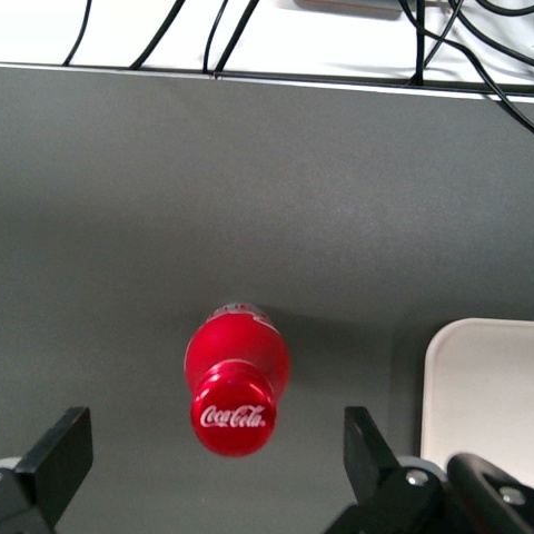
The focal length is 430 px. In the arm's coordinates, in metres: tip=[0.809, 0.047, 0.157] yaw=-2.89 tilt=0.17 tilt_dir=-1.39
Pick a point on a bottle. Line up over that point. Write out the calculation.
Bottle: pixel (237, 362)
Where the gripper would land: (212, 414)
Offset right in the image ≈ 0.009 m
Offset up in the image ≈ 0.020 m
Image right, in the arm's axes = (cos(yaw), sin(yaw)) = (cos(-2.89), sin(-2.89)) = (-0.969, -0.249)
Image up, in the arm's axes = (-sin(yaw), cos(yaw)) = (0.249, -0.969)
Move = offset right · image right + offset up · image up = 0.009 · (-0.969, -0.249) + 0.020 · (0.249, -0.969) = (-0.004, -0.022) m
New position = tip + move = (0.809, 0.047) + (-0.004, -0.022) = (0.805, 0.025) m
Distance to move = √((-0.004)² + (-0.022)²) = 0.022 m
Lined up before moving (within 0.02 m)? 0.022 ≥ 0.02, so no
